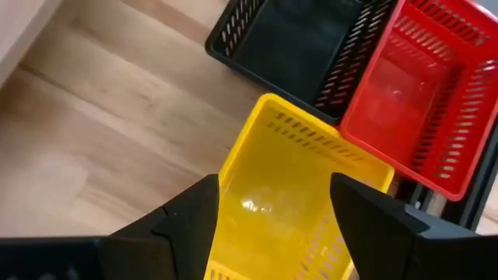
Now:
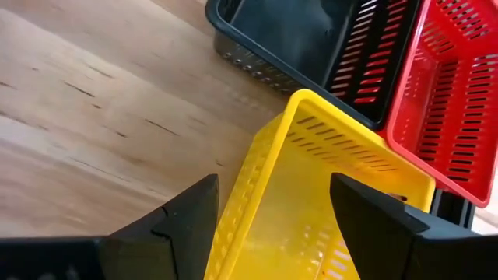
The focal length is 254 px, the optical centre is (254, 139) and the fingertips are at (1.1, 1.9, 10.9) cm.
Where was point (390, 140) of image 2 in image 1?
[344, 132]
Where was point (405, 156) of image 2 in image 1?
[361, 146]
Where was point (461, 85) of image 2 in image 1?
[462, 89]
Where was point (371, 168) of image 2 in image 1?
[346, 158]
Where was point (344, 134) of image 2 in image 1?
[307, 127]
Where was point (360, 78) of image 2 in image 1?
[338, 85]
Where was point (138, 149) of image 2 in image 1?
[174, 134]
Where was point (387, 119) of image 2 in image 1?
[343, 115]
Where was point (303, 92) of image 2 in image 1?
[268, 95]
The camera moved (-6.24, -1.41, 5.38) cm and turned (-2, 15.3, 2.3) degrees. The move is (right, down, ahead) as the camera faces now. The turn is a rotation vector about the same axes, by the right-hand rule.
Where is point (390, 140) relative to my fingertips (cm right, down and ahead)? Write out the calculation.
Match in image 1: (344, 132)
Lens distortion: small
Without the rotation = (344, 132) rotated by (2, -15.3, -2.3) degrees = (272, 122)
Shift in x = 272 - 390 = -118 px
Pixels from centre = 272 - 254 = 18 px
Depth = (focal length × move right - pixels from centre × move ahead) / shift = (254 × (-6.24) - 18 × 5.38) / (-118) = (-1584.96 - 96.84) / (-118) = -1681.8 / (-118) = 14.3 cm
Right of the camera = (x - centre x) × depth / focal length = (390 - 254) × 14.3 / 254 = 7.7 cm
Down from the camera = (y - centre y) × depth / focal length = (140 - 139) × 14.3 / 254 = 0.1 cm
From the fingertips = (right, down, depth) - fingertips = (7.7, 0.1, 14.3) - (1.1, 1.9, 10.9) = (6.6, -1.8, 3.4) cm
Would the fingertips close on that exact spot? no
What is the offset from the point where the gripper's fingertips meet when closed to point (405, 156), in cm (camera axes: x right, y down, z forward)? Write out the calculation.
Match in image 1: (361, 146)
Lens distortion: small
Without the rotation = (361, 146) rotated by (2, -15.3, -2.3) degrees = (288, 134)
Shift in x = 288 - 405 = -117 px
Pixels from centre = 288 - 254 = 34 px
Depth = (focal length × move right - pixels from centre × move ahead) / shift = (254 × (-6.24) - 34 × 5.38) / (-117) = (-1584.96 - 182.92) / (-117) = -1767.88 / (-117) = 15.1 cm
Right of the camera = (x - centre x) × depth / focal length = (405 - 254) × 15.1 / 254 = 9.0 cm
Down from the camera = (y - centre y) × depth / focal length = (156 - 139) × 15.1 / 254 = 1.0 cm
From the fingertips = (right, down, depth) - fingertips = (9.0, 1.0, 15.1) - (1.1, 1.9, 10.9) = (7.9, -0.9, 4.2) cm
Would the fingertips close on that exact spot? no
